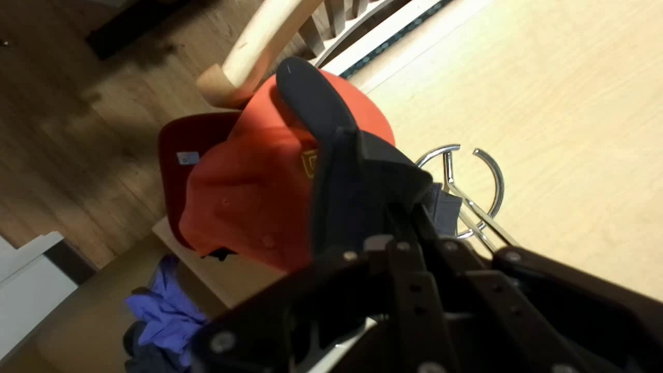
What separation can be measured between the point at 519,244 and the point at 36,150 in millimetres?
1425

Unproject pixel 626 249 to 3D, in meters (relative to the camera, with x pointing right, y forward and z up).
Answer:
(0.412, 0.536, -0.089)

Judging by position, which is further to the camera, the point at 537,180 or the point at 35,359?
the point at 35,359

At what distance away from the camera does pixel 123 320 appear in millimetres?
882

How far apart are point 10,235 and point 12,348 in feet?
1.74

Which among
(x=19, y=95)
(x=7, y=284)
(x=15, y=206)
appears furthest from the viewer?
(x=15, y=206)

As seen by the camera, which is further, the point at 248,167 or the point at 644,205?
the point at 644,205

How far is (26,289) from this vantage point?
3.648ft

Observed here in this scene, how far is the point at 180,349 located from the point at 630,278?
787 mm

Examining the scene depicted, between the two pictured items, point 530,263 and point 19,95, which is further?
point 19,95

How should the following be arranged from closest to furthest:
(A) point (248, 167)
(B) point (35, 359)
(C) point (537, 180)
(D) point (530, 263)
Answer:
(D) point (530, 263)
(A) point (248, 167)
(C) point (537, 180)
(B) point (35, 359)

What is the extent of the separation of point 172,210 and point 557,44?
501mm

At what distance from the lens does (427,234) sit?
13.9cm

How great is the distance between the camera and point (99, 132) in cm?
122.2

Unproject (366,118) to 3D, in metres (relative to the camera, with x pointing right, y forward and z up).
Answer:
(0.035, 0.416, 0.075)

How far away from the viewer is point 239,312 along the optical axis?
94 mm

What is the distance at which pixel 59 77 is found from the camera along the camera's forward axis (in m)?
1.17

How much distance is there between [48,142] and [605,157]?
4.834 ft

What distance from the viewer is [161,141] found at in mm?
443

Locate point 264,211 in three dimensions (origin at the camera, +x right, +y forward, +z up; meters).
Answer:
(-0.071, 0.388, -0.025)

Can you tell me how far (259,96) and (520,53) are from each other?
1.018 ft

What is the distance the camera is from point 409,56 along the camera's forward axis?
1.473 feet

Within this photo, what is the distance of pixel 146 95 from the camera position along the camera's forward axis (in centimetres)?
119.2
